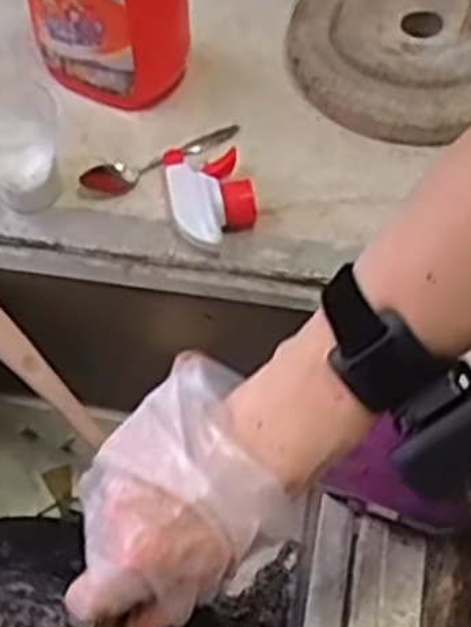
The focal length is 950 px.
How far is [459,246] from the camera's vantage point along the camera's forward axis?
1.224 ft

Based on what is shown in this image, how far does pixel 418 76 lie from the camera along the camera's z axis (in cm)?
75.8

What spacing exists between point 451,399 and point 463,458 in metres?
0.028

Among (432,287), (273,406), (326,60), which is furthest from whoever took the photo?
(326,60)

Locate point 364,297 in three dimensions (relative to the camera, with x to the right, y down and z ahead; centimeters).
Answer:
(5.3, -0.6, 39.6)

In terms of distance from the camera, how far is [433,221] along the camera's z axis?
371mm

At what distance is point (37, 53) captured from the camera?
0.792 m

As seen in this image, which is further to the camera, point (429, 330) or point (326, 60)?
point (326, 60)

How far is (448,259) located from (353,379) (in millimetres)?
63

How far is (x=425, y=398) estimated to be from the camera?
1.372 ft

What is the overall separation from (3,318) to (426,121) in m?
0.349

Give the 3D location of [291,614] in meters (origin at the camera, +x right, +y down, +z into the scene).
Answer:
(0.041, 0.226, 0.710)

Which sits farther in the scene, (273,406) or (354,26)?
(354,26)

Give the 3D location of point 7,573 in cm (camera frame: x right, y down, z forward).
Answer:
(-12.1, 13.8, 49.2)

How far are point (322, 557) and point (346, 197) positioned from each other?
275mm

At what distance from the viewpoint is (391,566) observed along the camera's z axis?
1.794ft

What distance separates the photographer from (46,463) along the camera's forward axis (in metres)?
0.789

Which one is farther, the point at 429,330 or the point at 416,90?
the point at 416,90

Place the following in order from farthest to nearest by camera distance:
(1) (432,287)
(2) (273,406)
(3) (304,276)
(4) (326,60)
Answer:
1. (4) (326,60)
2. (3) (304,276)
3. (2) (273,406)
4. (1) (432,287)

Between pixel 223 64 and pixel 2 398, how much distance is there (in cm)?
34.5

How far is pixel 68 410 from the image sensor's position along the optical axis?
70.7 cm

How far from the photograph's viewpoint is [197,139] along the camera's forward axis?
75.5 centimetres

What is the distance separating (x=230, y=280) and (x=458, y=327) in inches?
11.92
